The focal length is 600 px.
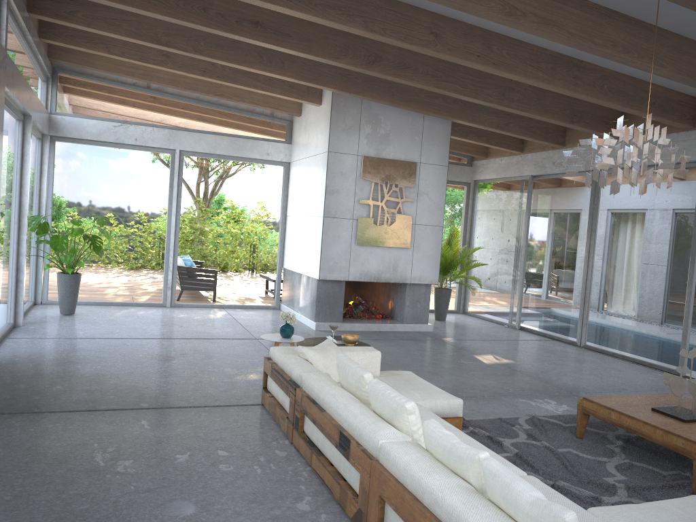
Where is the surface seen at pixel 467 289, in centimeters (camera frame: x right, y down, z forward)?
(244, 59, 1233)

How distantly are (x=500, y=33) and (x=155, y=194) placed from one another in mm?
6274

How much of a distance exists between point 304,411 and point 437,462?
148cm

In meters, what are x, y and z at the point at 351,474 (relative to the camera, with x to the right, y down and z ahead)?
(0.02, 1.16, 3.28)

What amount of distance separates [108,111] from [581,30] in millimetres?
7450

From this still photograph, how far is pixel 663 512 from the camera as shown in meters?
2.90

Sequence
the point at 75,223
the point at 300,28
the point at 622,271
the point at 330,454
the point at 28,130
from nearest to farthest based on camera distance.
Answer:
the point at 330,454 → the point at 300,28 → the point at 28,130 → the point at 622,271 → the point at 75,223

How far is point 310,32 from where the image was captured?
689 cm

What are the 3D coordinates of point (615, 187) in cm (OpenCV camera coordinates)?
(182, -50, 410)

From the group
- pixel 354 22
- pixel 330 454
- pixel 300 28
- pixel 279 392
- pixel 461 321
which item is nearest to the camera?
pixel 330 454

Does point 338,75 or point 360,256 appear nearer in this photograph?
point 338,75

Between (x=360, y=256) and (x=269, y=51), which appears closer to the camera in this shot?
(x=269, y=51)

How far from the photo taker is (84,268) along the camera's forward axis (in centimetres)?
986

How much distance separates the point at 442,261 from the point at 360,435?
8.00 metres

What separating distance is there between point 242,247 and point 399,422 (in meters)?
7.92

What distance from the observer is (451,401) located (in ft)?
15.6

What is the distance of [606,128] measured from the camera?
8.51 metres

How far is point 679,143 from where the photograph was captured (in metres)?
7.76

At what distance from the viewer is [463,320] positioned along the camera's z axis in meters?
11.4

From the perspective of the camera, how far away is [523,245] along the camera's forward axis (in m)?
10.7

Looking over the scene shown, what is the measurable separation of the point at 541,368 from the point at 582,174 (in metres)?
3.60

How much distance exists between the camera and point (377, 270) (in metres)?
9.38

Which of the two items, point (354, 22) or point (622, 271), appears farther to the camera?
point (622, 271)
